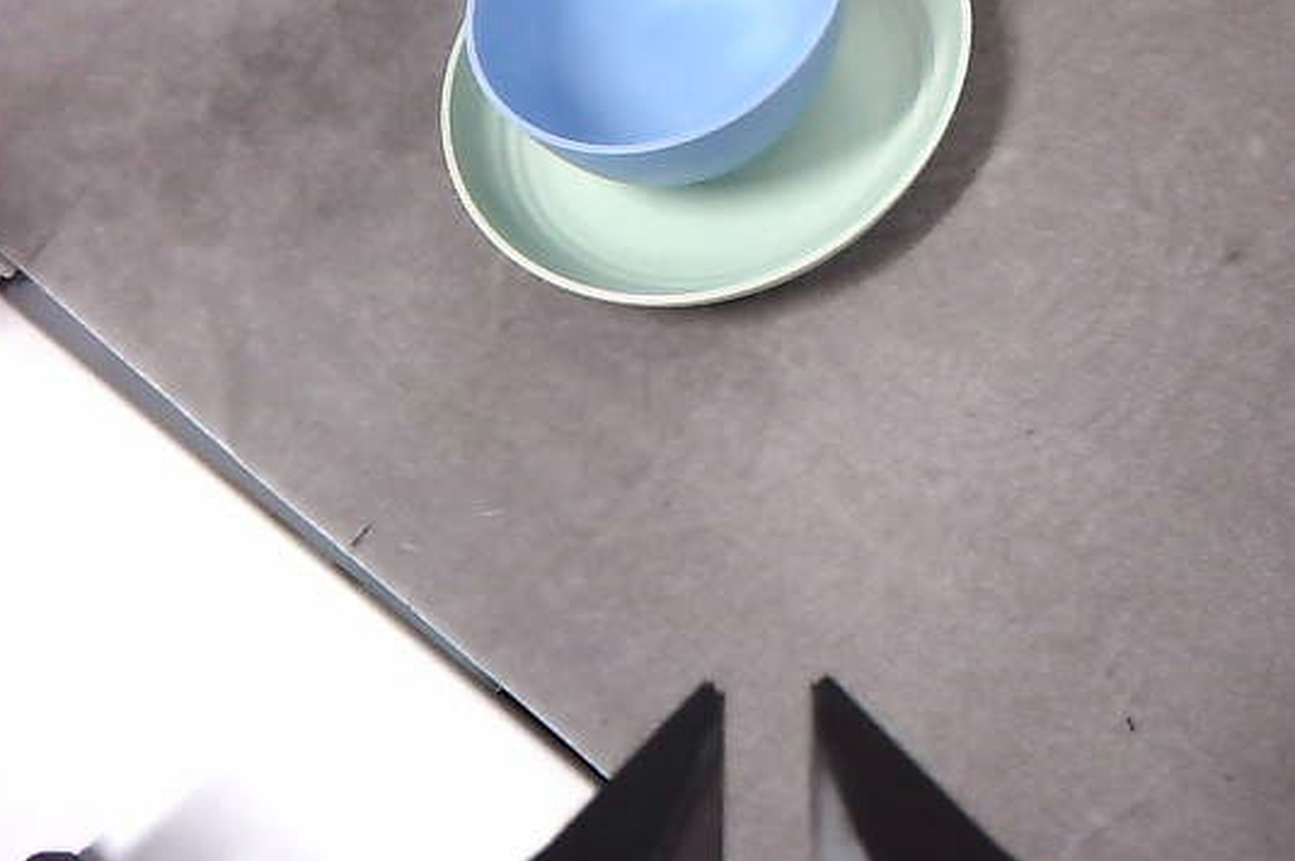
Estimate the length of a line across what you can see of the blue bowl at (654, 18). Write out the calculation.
True span ≈ 13.1 cm
Edges: (465, 32), (836, 32)
Span in pixels = 836 - 465 = 371 px
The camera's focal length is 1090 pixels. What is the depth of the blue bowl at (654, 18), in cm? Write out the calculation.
Distance = focal length × true span / span in pixels = 1090 × 13.1 / 371 = 38.5 cm
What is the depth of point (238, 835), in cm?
36.1
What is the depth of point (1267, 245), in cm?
35.1
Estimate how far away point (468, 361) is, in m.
0.404
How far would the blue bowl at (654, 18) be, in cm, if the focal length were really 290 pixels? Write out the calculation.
Distance = focal length × true span / span in pixels = 290 × 13.1 / 371 = 10.2 cm
